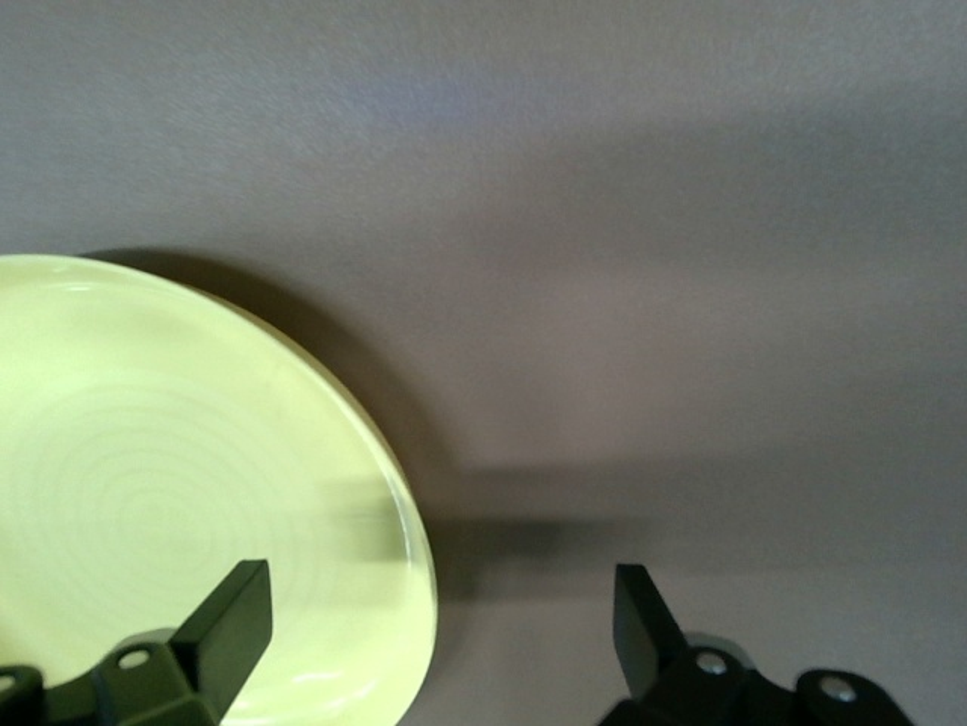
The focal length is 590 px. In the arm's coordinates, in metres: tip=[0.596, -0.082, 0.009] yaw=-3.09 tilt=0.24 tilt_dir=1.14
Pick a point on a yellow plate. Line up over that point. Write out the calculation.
Yellow plate: pixel (183, 498)
Spot straight below the gripper: (455, 551)
Error right in the picture ≈ -0.082 m
Error up in the picture ≈ 0.016 m
Picture right, in the arm's axes = (cos(yaw), sin(yaw)) = (cos(-3.09), sin(-3.09)) = (-0.999, -0.052)
Picture up, in the arm's axes = (-sin(yaw), cos(yaw)) = (0.052, -0.999)
Move = error right × picture right + error up × picture up = -0.082 × (-0.999, -0.052) + 0.016 × (0.052, -0.999) = (0.083, -0.012) m
New position = tip + move = (0.596, -0.082) + (0.083, -0.012) = (0.679, -0.094) m
Length of the move = √(0.083² + (-0.012)²) = 0.084 m
Lined up already (within 0.02 m)? 0.084 ≥ 0.02, so no
